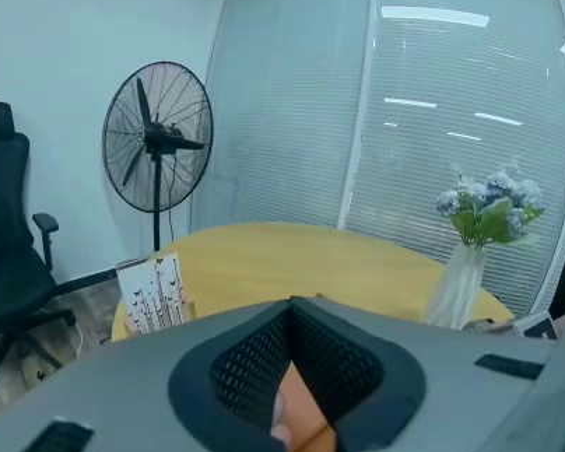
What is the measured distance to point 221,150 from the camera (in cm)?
132.2

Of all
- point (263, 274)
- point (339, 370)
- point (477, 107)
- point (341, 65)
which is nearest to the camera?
point (339, 370)

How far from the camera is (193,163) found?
0.973m

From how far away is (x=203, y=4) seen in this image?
102.3cm

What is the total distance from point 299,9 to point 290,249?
1353mm

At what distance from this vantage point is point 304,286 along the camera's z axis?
1.679 feet

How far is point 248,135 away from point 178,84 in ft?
1.612

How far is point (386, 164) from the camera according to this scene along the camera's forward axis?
87.3 cm

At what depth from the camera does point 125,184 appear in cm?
104.4

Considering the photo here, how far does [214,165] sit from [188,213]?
0.469 m

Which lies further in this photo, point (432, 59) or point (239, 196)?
point (239, 196)

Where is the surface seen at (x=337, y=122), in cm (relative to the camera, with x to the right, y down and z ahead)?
(27.2, -50.6, 93.3)

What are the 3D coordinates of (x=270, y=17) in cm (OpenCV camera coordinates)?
(-9.4, -129.8, 94.3)

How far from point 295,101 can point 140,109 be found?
842 mm

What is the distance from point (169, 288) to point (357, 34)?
4.177ft

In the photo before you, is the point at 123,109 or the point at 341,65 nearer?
the point at 341,65

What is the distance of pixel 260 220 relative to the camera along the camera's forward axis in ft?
4.194

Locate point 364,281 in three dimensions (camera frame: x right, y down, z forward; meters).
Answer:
(0.224, 0.160, 0.563)

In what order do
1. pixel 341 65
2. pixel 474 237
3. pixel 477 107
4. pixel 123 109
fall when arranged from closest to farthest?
pixel 474 237 < pixel 477 107 < pixel 341 65 < pixel 123 109

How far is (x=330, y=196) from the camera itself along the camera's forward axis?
103.7 cm

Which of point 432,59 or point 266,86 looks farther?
point 266,86

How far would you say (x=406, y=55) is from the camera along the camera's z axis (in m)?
0.693

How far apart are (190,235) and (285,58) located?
1.077 meters
